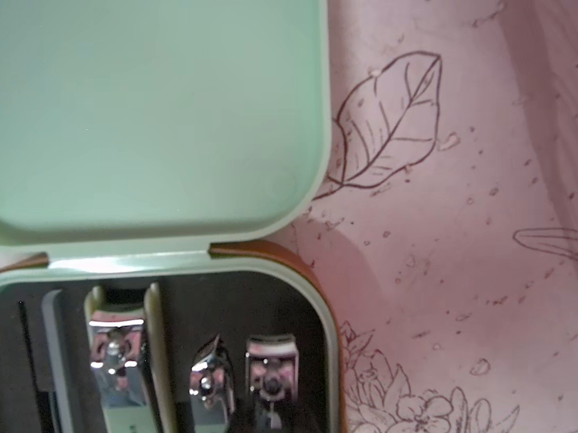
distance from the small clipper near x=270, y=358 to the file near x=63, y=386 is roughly 6.2 centimeters
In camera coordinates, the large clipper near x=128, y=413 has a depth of 9.2 centimeters.
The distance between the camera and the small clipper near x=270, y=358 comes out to 8.6 centimeters.
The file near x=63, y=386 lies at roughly 9.6 centimeters from the camera.
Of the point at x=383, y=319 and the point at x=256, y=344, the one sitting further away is the point at x=383, y=319.
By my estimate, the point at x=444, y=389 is 12.1 centimeters from the camera.
